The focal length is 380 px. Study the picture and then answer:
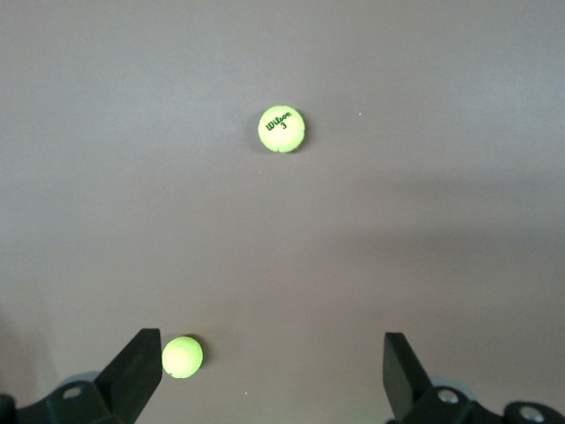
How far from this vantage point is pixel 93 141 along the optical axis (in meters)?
0.63

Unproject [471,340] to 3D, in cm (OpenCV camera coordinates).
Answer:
(32.6, 22.1, 63.6)

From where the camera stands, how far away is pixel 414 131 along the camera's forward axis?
0.58 meters

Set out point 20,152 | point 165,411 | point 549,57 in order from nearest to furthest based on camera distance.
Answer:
point 549,57, point 20,152, point 165,411

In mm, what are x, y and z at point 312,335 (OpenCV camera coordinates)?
(53, 216, 660)

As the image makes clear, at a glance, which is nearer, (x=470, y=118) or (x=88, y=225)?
(x=470, y=118)

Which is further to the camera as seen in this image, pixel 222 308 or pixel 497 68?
pixel 222 308

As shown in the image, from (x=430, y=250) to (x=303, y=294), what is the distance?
8.83 inches

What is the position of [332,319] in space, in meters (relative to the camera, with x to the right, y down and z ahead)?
(0.086, 0.187, 0.652)

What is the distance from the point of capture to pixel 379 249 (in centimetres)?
62.2

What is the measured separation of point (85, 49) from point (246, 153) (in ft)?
0.99

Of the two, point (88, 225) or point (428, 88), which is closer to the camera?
point (428, 88)

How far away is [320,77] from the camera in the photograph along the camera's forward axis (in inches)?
22.86

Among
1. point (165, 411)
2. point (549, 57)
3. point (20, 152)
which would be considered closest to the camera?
point (549, 57)

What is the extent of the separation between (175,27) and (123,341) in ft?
1.79

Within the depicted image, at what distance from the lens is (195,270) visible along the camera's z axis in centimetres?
65.7

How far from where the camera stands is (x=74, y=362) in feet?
2.34

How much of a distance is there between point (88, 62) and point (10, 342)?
530 mm

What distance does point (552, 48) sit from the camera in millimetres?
543

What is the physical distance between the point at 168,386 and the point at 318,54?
63.7cm

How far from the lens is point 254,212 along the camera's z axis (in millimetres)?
629

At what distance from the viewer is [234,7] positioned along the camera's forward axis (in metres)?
0.57

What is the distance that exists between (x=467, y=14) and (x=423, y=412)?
0.61 metres
